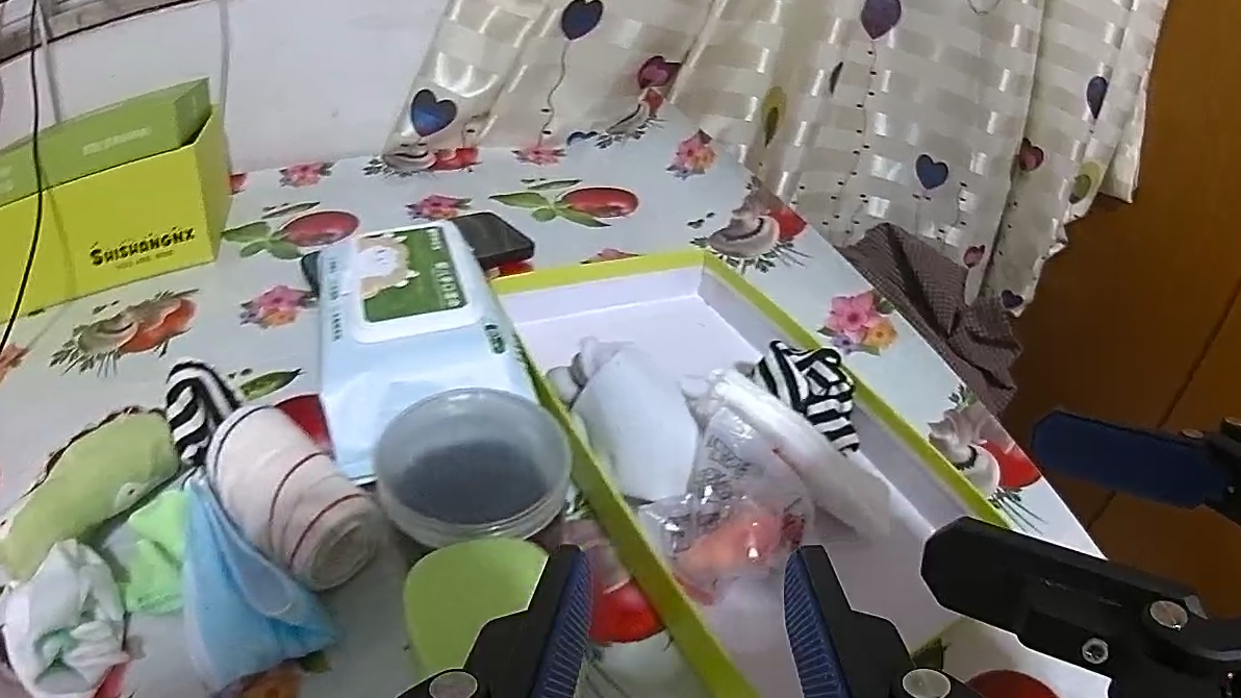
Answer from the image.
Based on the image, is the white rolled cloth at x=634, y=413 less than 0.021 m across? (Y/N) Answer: N
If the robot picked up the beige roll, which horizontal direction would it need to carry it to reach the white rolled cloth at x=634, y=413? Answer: right
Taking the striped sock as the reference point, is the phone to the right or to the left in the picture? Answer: left
